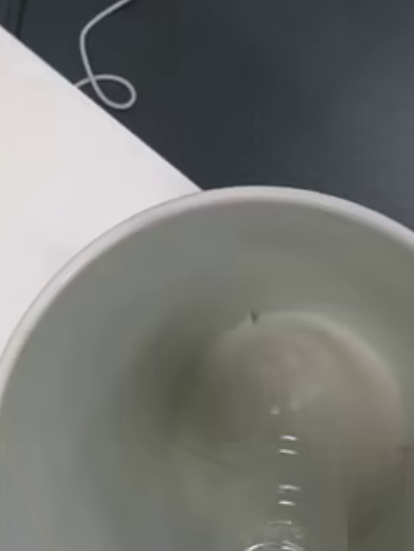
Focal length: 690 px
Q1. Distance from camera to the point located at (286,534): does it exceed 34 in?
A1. no

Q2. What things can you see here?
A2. A round pale container, a white surface, a thin cord

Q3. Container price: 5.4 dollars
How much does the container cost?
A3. The container costs 5.4 dollars.

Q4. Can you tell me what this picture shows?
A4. It looks down into a round, pale grey container beside a white surface, with a thin light cord against a dark background.

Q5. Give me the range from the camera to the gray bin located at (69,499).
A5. 13 in, roughly.

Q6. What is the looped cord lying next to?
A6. The edge of the white surface

